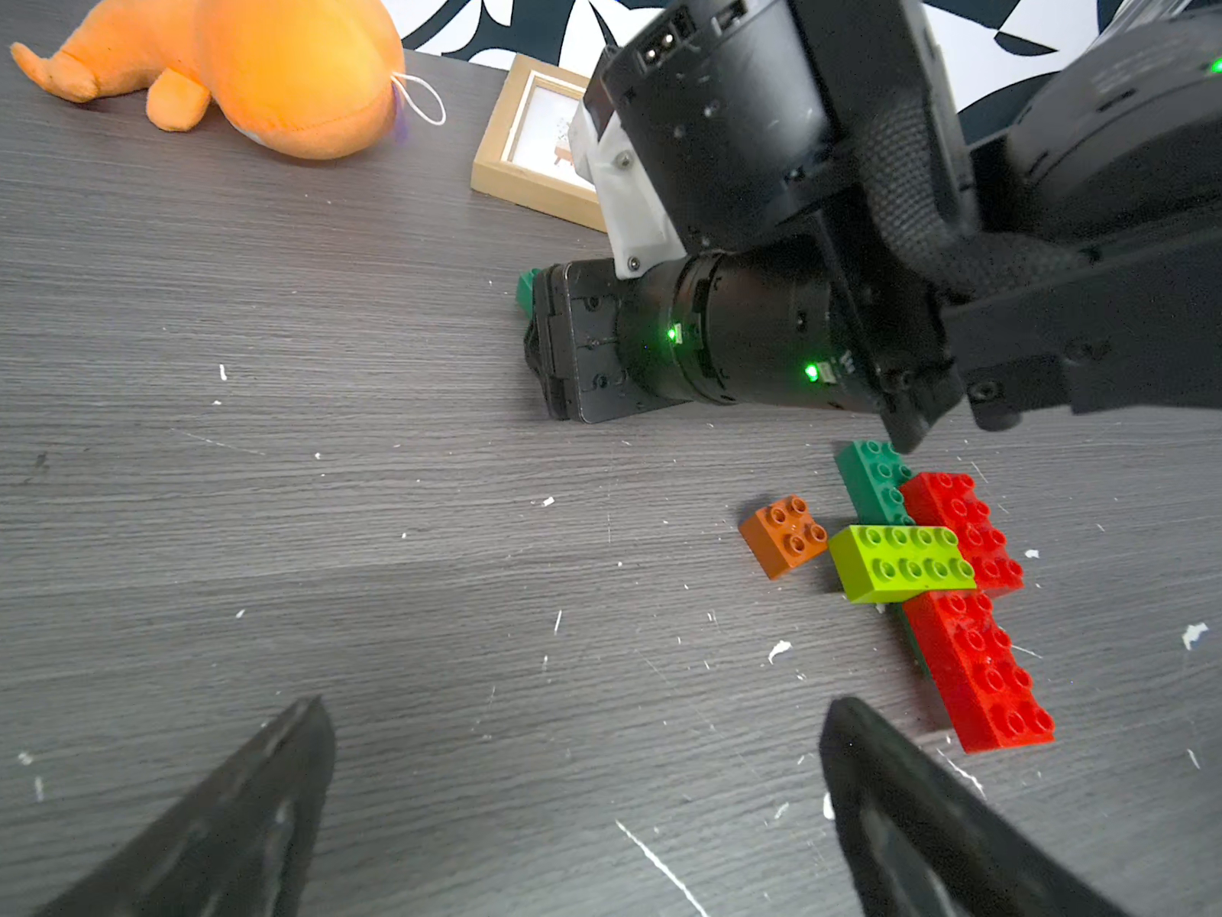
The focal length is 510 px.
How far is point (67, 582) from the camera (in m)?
0.195
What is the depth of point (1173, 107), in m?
0.087
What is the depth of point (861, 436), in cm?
35.3
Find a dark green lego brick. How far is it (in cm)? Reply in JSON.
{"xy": [871, 466], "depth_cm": 31.3}
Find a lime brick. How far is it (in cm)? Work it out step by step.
Position in the image: (892, 562)
Endpoints: (899, 526), (905, 599)
Apparent size = √((905 - 899)² + (599 - 526)²) = 73 px
True size ≈ 3.5 cm
Distance from the camera = focal length · true size / apparent size = 510 · 3.5 / 73 = 24.5 cm
